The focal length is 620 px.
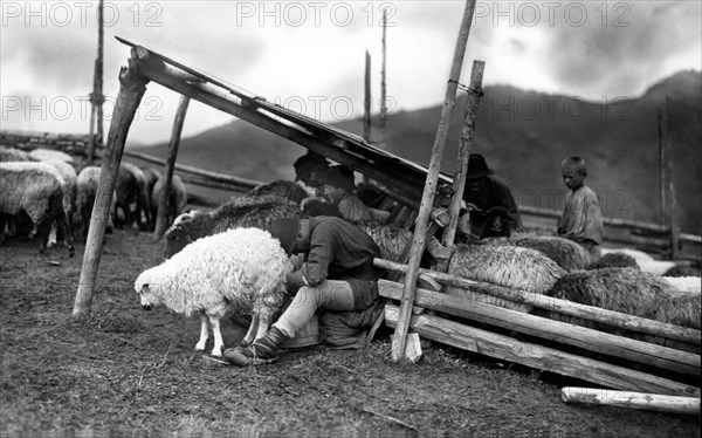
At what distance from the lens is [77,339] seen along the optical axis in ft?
19.1

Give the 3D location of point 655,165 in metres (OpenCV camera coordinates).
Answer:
(10.19, -1.78, 20.70)

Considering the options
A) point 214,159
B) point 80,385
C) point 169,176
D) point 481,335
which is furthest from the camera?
point 214,159

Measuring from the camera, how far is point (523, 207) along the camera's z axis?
52.5 ft

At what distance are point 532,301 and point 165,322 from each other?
3.98 meters

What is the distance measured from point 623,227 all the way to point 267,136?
37.1ft

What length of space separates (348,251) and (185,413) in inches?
91.0

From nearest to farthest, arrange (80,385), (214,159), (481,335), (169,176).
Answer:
(80,385) < (481,335) < (169,176) < (214,159)

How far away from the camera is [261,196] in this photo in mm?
8875

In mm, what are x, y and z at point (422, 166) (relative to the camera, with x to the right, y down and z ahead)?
(838, -606, 7211)

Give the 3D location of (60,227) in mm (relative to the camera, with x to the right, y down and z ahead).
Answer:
(-4790, 145, 10203)

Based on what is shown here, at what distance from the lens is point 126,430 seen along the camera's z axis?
4.20 metres

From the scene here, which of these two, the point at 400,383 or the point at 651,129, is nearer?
the point at 400,383

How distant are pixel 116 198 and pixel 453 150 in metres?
12.1

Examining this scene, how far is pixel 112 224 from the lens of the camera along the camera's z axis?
13008 millimetres

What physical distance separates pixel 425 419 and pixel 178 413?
5.94 feet

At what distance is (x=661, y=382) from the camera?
483 centimetres

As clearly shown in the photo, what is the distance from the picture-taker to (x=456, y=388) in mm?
5234

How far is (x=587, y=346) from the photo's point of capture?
5.21 m

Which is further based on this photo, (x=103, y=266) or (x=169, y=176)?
(x=169, y=176)

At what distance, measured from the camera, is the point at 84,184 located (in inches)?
459

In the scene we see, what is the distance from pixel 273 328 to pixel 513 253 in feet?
8.12

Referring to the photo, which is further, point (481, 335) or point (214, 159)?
point (214, 159)
